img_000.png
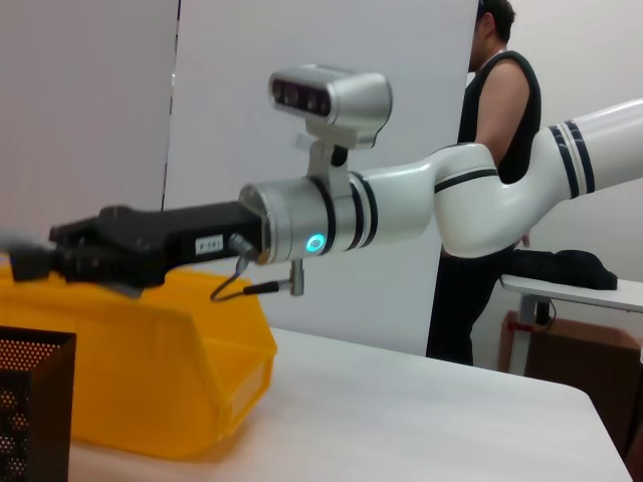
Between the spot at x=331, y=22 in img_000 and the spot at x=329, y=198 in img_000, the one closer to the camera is the spot at x=329, y=198 in img_000.
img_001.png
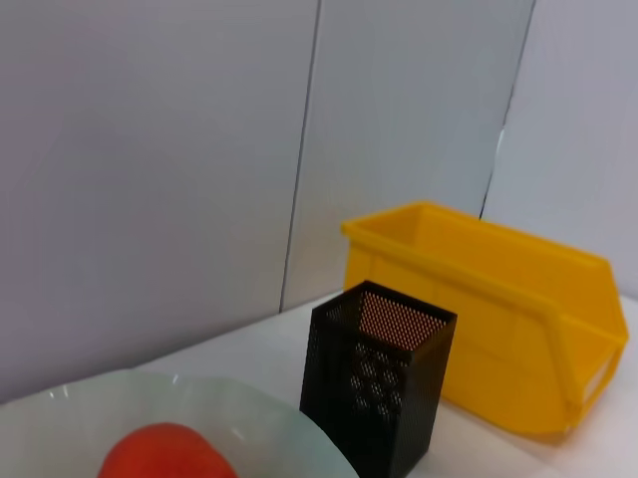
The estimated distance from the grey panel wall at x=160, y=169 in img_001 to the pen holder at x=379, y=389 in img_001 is 22.4 centimeters.
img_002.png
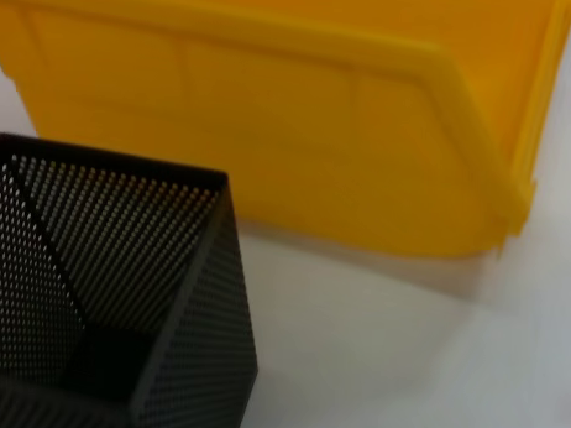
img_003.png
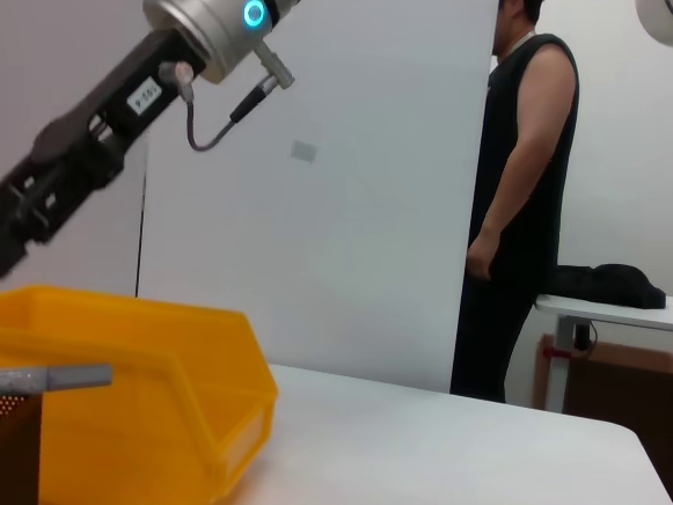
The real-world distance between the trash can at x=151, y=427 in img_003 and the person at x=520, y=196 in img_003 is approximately 124.4 centimeters.
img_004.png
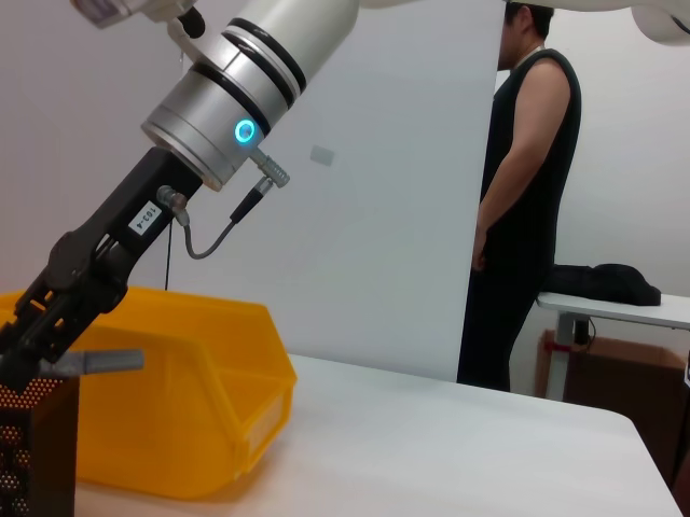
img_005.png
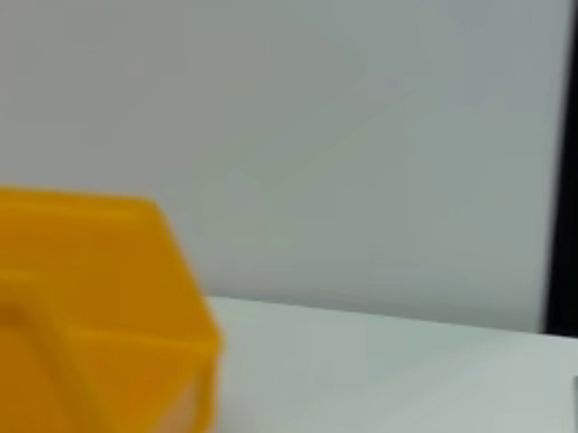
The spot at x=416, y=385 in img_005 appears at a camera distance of 72.4 centimeters.
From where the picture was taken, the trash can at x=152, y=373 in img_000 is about 44.9 centimeters away.
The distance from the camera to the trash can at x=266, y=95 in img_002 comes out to 25.7 centimeters.
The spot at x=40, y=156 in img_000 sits 62.9 centimeters from the camera.
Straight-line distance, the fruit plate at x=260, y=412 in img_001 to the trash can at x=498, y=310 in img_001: 19.0 centimeters.
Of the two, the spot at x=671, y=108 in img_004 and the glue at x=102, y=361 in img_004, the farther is the spot at x=671, y=108 in img_004.
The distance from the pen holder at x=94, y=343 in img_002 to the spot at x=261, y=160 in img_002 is 9.5 centimeters.
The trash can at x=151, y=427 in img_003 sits 44.3 centimeters from the camera.
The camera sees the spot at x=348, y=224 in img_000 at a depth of 46.4 centimeters.
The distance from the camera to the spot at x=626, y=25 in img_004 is 248.7 centimeters.
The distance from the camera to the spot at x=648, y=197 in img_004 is 255.0 centimeters.
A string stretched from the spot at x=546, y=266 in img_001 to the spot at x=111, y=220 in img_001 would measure 36.9 centimeters.
